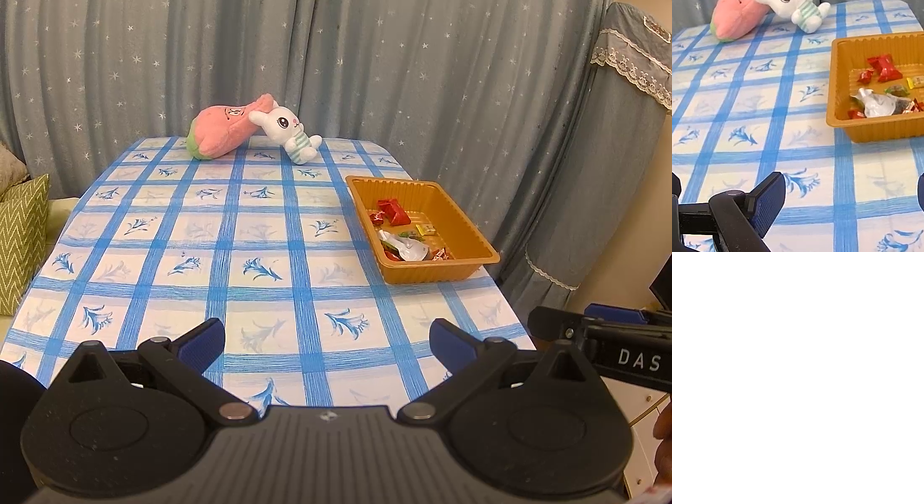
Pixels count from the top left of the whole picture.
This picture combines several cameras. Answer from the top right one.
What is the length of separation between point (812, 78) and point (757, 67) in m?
0.15

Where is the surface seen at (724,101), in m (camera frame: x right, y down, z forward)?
(-0.157, -0.050, 0.640)

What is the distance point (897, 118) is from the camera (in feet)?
1.32

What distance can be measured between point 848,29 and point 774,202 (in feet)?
2.44

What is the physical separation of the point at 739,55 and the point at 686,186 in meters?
0.42

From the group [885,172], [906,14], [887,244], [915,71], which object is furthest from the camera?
[906,14]

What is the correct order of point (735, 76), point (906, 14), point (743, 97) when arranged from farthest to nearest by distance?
1. point (906, 14)
2. point (735, 76)
3. point (743, 97)

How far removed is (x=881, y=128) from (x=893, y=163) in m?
0.05

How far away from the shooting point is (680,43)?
958 mm

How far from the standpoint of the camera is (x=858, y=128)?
0.43 metres

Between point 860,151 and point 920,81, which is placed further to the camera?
point 920,81

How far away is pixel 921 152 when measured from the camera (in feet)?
1.40

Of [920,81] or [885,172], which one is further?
[920,81]

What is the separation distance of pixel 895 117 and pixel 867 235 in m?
0.16

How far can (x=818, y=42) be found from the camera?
75.6 cm

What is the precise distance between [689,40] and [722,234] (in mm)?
999

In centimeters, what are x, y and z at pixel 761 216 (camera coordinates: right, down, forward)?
(-1.3, 3.1, 10.4)

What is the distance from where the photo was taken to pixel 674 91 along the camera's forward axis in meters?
0.72

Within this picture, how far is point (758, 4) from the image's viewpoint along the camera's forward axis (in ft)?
2.63

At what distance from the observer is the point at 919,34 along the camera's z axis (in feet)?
1.89

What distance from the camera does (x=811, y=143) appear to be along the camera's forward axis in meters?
0.50

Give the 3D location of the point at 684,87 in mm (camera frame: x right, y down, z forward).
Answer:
(-281, -90, 722)

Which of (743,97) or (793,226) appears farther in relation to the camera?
(743,97)
